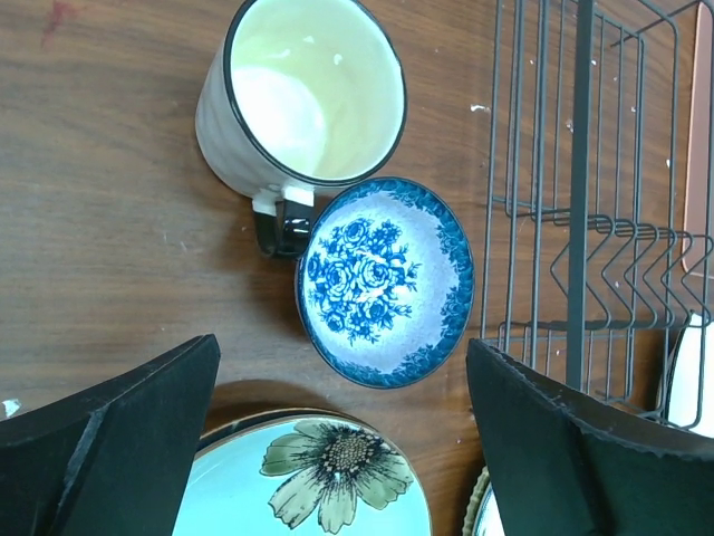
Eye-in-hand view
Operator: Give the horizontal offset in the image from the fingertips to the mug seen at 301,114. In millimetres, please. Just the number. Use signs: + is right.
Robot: -29
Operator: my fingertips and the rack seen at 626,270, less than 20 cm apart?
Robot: No.
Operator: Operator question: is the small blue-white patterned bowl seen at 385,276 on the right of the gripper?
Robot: Yes.
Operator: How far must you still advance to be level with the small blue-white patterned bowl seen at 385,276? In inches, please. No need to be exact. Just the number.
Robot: 4
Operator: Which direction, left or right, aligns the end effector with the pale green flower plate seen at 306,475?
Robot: left
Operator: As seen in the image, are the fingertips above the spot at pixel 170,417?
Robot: Yes.
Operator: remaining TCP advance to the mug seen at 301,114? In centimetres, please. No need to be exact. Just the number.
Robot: 17
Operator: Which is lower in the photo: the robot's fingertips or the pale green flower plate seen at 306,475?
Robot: The pale green flower plate seen at 306,475.
